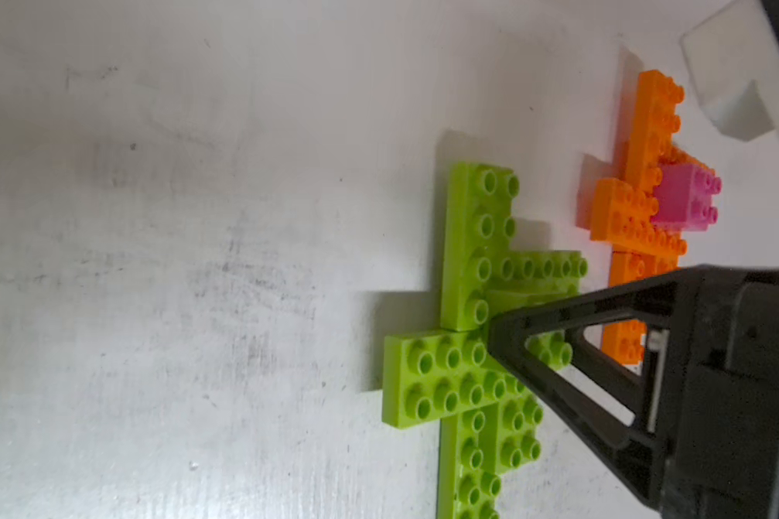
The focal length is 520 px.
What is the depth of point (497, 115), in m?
0.24
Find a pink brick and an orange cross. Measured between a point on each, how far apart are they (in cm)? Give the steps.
Pink brick: pixel (686, 198), depth ≈ 28.6 cm
Orange cross: pixel (640, 207), depth ≈ 28.6 cm
Gap across the image ≈ 2.6 cm
Depth gap = 28.6 - 28.6 = 0.0 cm
Straight-line distance = sqrt(gap across the image^2 + depth gap^2) = sqrt(2.6^2 + 0.0^2) = 2.6 cm
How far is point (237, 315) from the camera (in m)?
0.17
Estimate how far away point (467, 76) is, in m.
0.23
